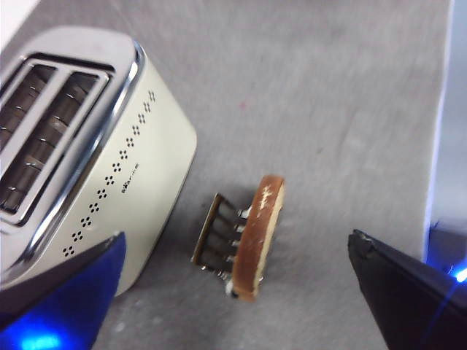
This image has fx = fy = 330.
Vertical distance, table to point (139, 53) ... 18 centimetres
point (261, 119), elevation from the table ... 0 centimetres
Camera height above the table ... 39 centimetres
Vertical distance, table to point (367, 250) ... 29 centimetres
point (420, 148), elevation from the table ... 0 centimetres
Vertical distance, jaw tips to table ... 26 centimetres
